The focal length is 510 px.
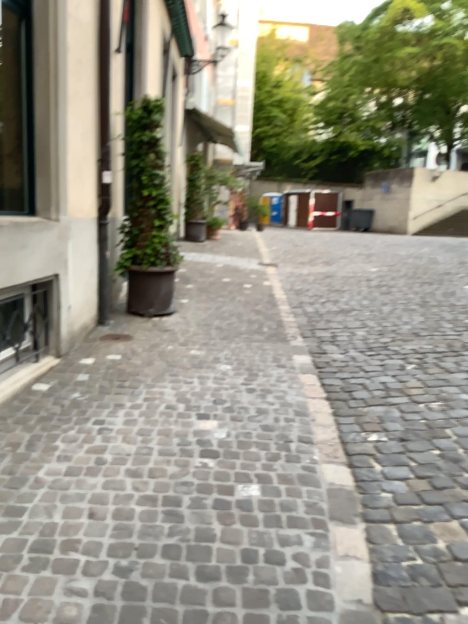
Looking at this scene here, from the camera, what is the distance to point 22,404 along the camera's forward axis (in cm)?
311

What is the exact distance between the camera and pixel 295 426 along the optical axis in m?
3.08

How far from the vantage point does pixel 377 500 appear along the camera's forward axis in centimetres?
240

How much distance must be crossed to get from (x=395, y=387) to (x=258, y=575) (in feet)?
7.11

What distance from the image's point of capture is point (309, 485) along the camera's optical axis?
8.16 ft

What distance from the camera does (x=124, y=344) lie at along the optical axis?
432 cm

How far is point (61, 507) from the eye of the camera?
2.19m

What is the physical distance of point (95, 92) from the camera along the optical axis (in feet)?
14.3

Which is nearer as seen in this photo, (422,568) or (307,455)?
(422,568)

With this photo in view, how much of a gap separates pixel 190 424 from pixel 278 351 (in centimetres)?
161

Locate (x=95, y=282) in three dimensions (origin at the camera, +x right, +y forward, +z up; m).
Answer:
(-1.21, 4.45, 0.24)

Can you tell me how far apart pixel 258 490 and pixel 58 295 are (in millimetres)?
2241

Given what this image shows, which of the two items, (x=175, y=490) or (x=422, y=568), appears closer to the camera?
(x=422, y=568)

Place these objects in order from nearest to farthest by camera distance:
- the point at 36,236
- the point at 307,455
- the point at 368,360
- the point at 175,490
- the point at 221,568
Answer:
1. the point at 221,568
2. the point at 175,490
3. the point at 307,455
4. the point at 36,236
5. the point at 368,360

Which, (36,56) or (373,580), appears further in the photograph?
(36,56)

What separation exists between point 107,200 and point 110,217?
0.16 meters

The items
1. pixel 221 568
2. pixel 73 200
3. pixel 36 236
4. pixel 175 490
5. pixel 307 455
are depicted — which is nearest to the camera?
pixel 221 568

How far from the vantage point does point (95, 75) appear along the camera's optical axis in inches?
171

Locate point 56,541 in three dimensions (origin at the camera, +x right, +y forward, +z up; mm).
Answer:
(-695, 1995, -897)

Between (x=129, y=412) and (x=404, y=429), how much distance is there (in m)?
1.66

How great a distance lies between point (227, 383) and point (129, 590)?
1.93 meters

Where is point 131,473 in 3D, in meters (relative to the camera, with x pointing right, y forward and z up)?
(-0.50, 2.48, -0.79)

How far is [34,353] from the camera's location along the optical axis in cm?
379
